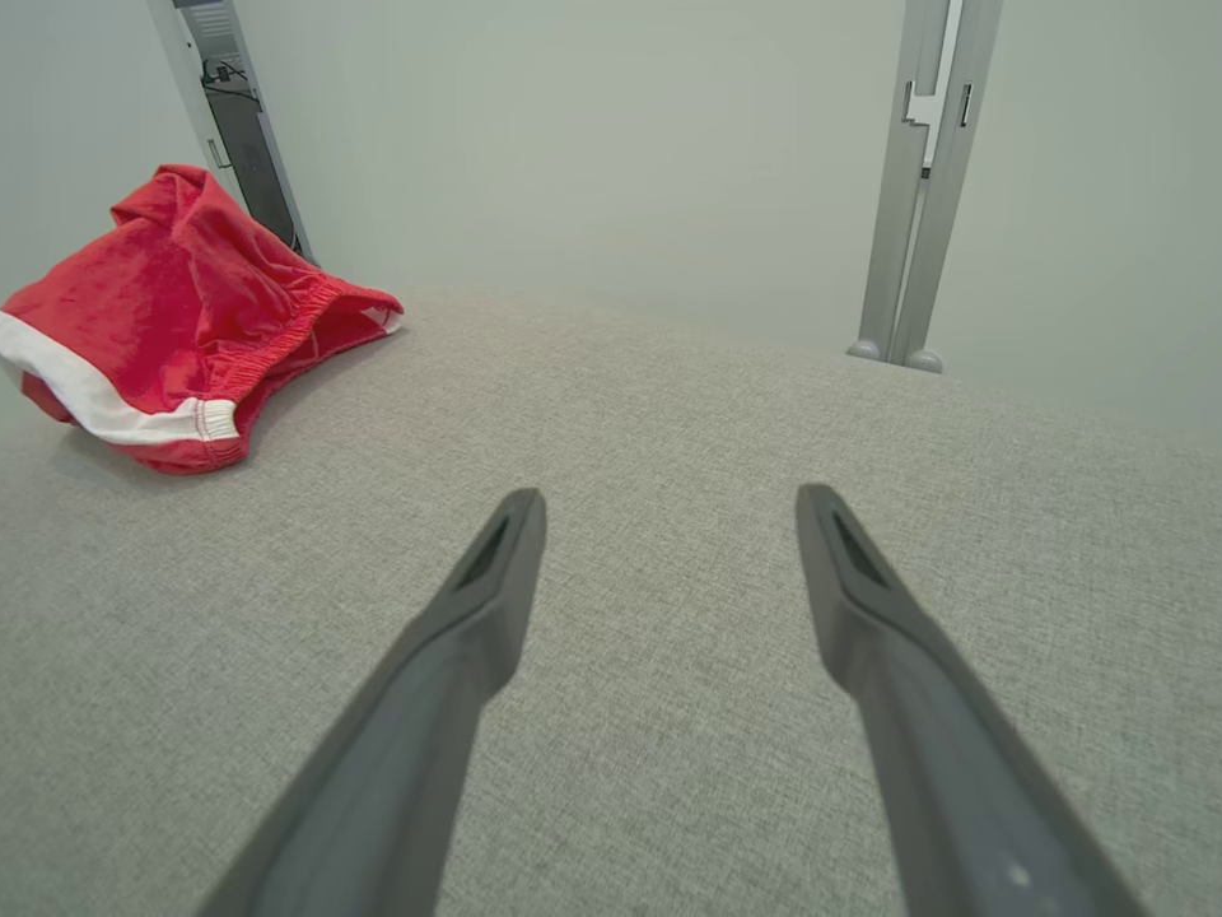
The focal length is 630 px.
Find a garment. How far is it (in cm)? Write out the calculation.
Position in the image: (185, 313)
Edge pixels: (78, 424), (283, 243)
Apparent span = sqrt((283 - 78)^2 + (424 - 243)^2) = 273 px
Physical span: about 15.2 cm
Depth = focal length * physical span / apparent span = 630 * 15.2 / 273 = 35.1 cm
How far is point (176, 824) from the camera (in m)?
0.19
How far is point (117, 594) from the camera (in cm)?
26.1
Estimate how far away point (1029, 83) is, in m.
0.53
